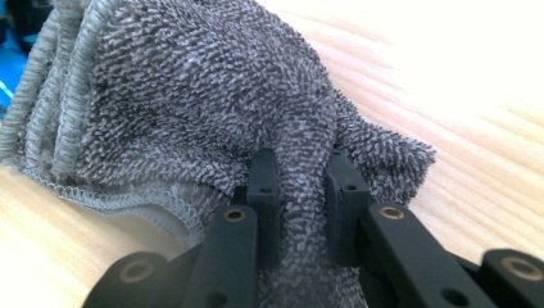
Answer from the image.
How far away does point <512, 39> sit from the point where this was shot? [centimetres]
15.2 centimetres.
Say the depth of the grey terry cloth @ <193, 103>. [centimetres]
8.9 centimetres.
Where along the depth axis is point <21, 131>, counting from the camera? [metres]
0.092 metres.
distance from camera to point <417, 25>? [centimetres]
15.3 centimetres.
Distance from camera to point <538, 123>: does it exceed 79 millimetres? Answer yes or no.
Yes.
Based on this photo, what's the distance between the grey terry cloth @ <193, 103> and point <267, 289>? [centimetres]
6.0 centimetres.
